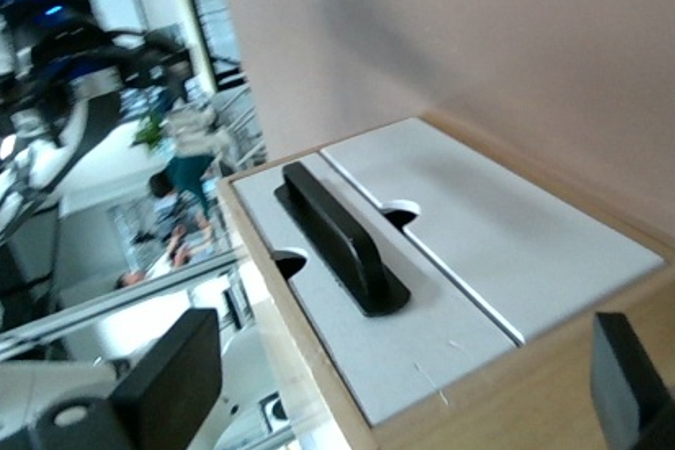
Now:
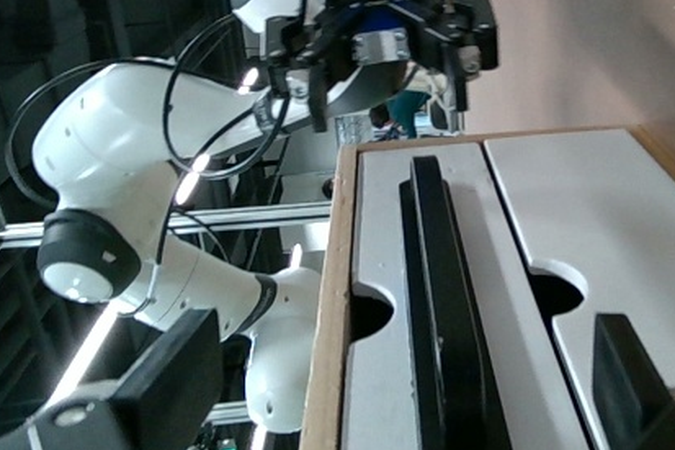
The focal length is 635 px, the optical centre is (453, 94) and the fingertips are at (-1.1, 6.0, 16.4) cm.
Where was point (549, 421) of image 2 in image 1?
[418, 269]
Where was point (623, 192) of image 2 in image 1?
[424, 153]
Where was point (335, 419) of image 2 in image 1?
[299, 310]
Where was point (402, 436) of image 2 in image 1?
[341, 301]
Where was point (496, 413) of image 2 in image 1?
[389, 273]
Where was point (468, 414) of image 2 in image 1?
[377, 273]
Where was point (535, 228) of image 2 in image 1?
[377, 187]
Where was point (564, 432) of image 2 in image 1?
[427, 270]
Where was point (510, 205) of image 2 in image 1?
[356, 180]
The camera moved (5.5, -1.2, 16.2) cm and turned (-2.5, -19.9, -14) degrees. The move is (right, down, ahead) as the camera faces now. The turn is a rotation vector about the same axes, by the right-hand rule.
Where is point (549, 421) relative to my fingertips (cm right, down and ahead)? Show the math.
Same point in image 1: (418, 269)
Lens distortion: small
Without the rotation = (418, 269) rotated by (2.5, 19.9, 14) degrees = (601, 258)
Disparity in y = 258 − 421 = -163 px
Pixels from centre = 258 − 94 = 164 px
Depth = (focal length × move down − pixels from centre × move ahead) ÷ disparity = (635 × (-1.2) − 164 × 16.2) ÷ (-163) = (-762 − 2656.8) ÷ (-163) = -3418.8 ÷ (-163) = 21.0 cm
Right of the camera = (x − centre x) × depth ÷ focal length = (549 − 453) × 21.0 ÷ 635 = 3.2 cm
Down from the camera = (y − centre y) × depth ÷ focal length = (421 − 94) × 21.0 ÷ 635 = 10.8 cm
Offset = (right, down, depth) − fingertips = (3.2, 10.8, 21.0) − (-1.1, 6.0, 16.4) = (4.3, 4.8, 4.6) cm
If I closed now, would that point be between the fingertips? no
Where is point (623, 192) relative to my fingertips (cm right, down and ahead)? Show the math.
Same point in image 1: (424, 153)
Lens distortion: small
Without the rotation = (424, 153) rotated by (2.5, 19.9, 14) degrees = (637, 146)
Disparity in y = 146 − 192 = -46 px
Pixels from centre = 146 − 94 = 52 px
Depth = (focal length × move down − pixels from centre × move ahead) ÷ disparity = (635 × (-1.2) − 52 × 16.2) ÷ (-46) = (-762 − 842.4) ÷ (-46) = -1604.4 ÷ (-46) = 34.9 cm
Right of the camera = (x − centre x) × depth ÷ focal length = (623 − 453) × 34.9 ÷ 635 = 9.3 cm
Down from the camera = (y − centre y) × depth ÷ focal length = (192 − 94) × 34.9 ÷ 635 = 5.4 cm
Offset = (right, down, depth) − fingertips = (9.3, 5.4, 34.9) − (-1.1, 6.0, 16.4) = (10.4, -0.6, 18.5) cm
If I closed now, would that point be between the fingertips? no
